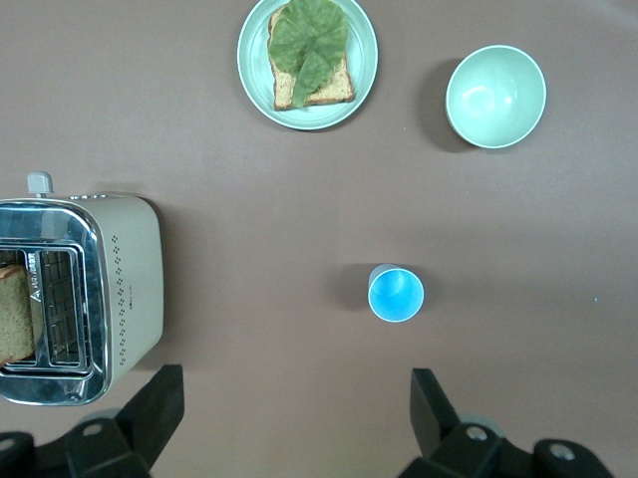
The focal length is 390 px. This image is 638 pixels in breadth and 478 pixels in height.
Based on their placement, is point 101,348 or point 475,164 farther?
point 475,164

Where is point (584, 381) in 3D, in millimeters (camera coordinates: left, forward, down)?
(-439, 641, 232)

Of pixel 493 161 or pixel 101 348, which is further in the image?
pixel 493 161

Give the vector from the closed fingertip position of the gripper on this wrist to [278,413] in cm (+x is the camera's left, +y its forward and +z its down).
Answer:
(6.4, 49.2, 22.9)

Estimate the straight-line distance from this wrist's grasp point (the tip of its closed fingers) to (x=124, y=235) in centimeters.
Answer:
41.1

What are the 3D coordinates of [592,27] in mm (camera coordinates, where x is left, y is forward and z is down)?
(-392, 556, -313)

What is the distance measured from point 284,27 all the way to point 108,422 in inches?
21.74

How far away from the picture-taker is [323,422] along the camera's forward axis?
0.658 meters

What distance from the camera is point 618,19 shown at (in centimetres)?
55.4

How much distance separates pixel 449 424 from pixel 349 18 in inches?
22.64

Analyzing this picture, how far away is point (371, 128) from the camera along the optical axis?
582 mm

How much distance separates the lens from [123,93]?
577 millimetres

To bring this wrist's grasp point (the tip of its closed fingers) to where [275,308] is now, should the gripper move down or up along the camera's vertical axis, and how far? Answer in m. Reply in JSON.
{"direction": "down", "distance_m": 0.043}

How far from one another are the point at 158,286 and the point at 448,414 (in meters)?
0.548

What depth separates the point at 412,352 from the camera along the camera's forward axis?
636 millimetres

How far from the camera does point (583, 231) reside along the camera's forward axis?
0.601 m

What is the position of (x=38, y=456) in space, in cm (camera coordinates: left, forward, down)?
(7.6, 10.3, 5.7)

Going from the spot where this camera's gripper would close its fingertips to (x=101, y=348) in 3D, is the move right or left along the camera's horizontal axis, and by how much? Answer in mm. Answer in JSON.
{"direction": "left", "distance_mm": 253}

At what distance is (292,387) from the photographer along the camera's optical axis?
0.649m

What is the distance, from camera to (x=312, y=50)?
0.535 meters

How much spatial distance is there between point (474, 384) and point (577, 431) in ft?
0.660

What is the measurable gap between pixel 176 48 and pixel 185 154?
0.155 metres

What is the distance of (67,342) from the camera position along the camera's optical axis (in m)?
0.467

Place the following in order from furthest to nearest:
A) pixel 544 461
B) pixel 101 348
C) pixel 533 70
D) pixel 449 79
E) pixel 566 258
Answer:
pixel 566 258, pixel 449 79, pixel 533 70, pixel 101 348, pixel 544 461

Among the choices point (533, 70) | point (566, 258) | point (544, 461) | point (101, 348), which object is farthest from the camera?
point (566, 258)

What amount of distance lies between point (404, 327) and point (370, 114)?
341mm

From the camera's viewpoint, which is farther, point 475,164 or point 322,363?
point 322,363
